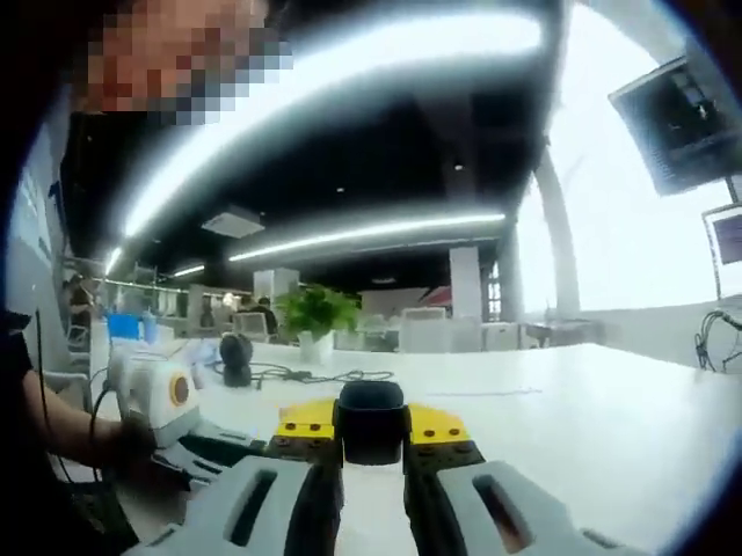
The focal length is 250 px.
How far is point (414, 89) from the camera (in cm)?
156.0
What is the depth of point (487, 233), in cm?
474.6
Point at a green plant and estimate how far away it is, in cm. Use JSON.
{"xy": [315, 309], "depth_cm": 89.3}
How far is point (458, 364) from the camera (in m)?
0.857
